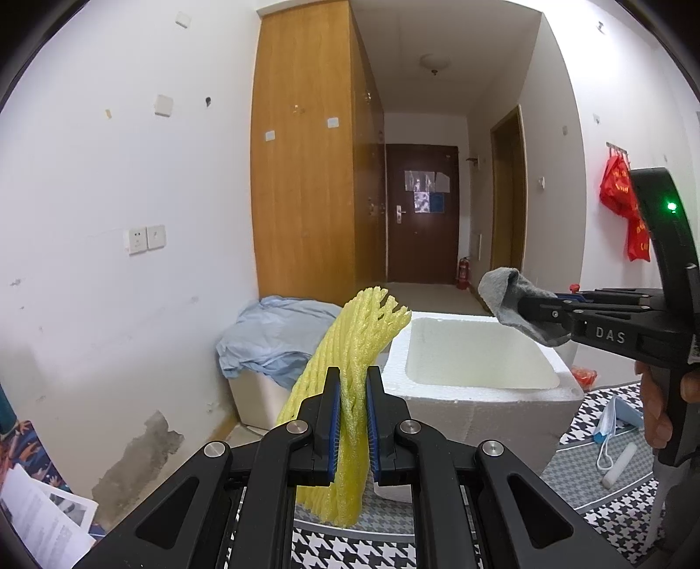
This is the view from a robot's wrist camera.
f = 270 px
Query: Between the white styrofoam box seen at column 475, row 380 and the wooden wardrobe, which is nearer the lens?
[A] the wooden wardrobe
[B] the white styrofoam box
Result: B
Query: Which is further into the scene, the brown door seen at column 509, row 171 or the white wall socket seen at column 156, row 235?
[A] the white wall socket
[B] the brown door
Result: B
